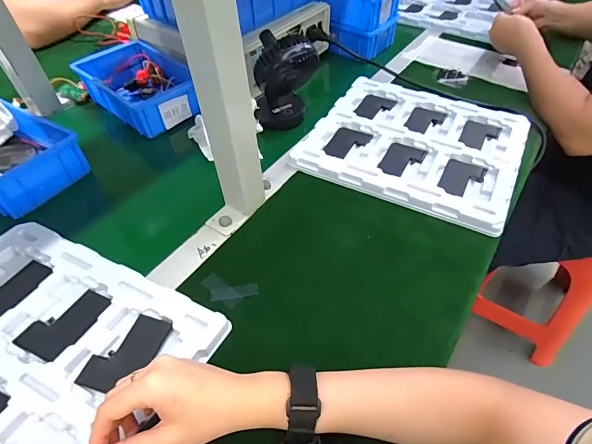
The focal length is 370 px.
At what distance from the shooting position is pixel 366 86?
2.294ft

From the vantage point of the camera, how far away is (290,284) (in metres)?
0.427

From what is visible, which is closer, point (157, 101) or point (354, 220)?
point (354, 220)

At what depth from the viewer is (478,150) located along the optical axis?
0.559 m

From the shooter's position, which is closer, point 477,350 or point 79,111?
point 79,111

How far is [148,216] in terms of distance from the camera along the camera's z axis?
1.001 m

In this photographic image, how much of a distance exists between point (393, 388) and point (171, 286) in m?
0.265

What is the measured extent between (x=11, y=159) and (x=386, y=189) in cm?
56.2

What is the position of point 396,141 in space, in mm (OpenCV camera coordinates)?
(161, -126, 592)

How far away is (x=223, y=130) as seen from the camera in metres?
0.420

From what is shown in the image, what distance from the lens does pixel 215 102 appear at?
39.9 centimetres

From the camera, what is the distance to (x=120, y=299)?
414 millimetres

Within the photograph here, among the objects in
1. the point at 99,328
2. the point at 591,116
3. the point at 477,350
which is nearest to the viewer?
the point at 99,328

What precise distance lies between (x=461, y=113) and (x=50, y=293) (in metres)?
0.640

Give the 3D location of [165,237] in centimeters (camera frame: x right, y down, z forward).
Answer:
(-34.5, 4.8, 103.6)

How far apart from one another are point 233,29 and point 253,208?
21.6cm

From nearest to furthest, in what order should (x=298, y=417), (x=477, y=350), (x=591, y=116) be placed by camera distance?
(x=298, y=417) < (x=591, y=116) < (x=477, y=350)

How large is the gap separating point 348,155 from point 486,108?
0.859 ft

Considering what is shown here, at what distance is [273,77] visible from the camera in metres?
0.574

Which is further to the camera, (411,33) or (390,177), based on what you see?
(411,33)

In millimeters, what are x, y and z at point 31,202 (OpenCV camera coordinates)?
(-345, -22, 531)

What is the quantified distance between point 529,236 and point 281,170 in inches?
20.87

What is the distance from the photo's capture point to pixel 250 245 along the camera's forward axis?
0.471 m
